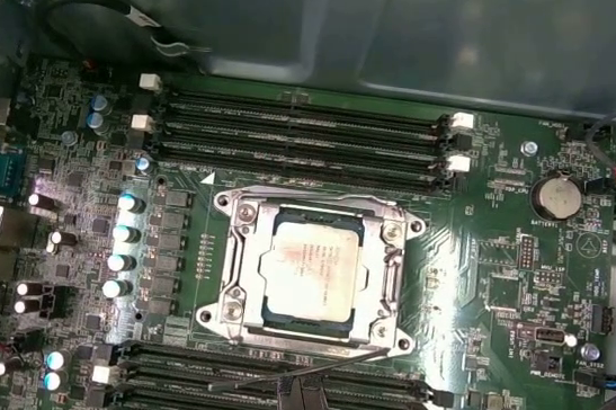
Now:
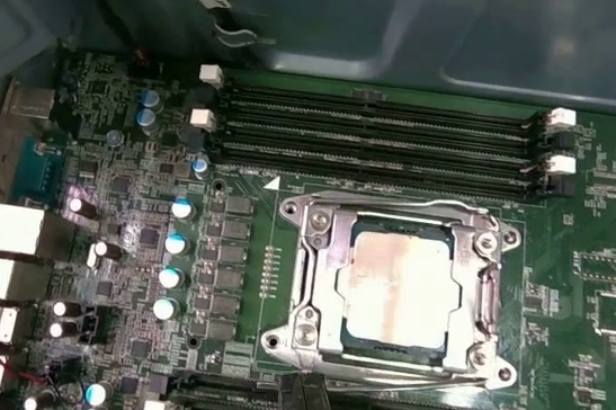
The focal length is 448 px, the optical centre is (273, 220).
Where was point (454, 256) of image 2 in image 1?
[363, 243]
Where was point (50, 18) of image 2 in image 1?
out of view
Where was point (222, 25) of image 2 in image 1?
[157, 39]
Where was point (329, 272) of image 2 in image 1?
[254, 256]
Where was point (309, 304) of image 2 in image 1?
[236, 285]
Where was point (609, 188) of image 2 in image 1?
[508, 182]
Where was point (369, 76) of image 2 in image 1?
[297, 79]
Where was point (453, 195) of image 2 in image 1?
[368, 189]
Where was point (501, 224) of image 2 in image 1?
[407, 215]
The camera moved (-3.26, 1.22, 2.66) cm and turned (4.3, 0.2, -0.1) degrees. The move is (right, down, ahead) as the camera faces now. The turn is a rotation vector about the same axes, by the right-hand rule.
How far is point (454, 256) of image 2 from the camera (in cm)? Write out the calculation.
Match in image 1: (363, 243)
Lens distortion: small
With the camera's turn undone = (363, 243) rotated by (-4.3, -0.2, 0.1) degrees = (362, 277)
Parallax in x = 362 − 454 = -92 px
Pixels from centre = 362 − 273 = 89 px
Depth = (focal length × move right − pixels from centre × move ahead) ÷ parallax = (448 × (-3.26) − 89 × 2.66) ÷ (-92) = (-1460.48 − 236.74) ÷ (-92) = -1697.22 ÷ (-92) = 18.4 cm
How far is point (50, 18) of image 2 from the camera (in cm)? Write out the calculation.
Match in image 1: out of view, so can't triangulate
Estimated depth ≈ 15.0 cm
